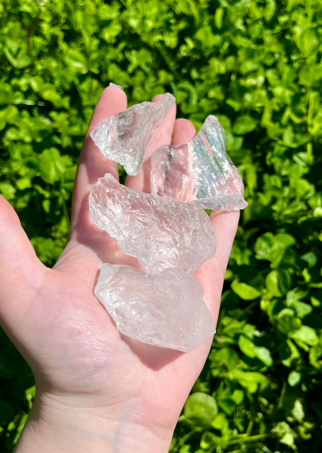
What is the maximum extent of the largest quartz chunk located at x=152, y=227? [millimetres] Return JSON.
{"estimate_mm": 66}
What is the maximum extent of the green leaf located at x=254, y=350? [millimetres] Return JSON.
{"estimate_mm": 21}
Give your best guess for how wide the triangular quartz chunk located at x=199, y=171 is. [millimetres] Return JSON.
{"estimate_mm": 46}
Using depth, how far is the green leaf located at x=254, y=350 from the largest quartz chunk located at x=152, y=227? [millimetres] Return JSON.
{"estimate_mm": 84}
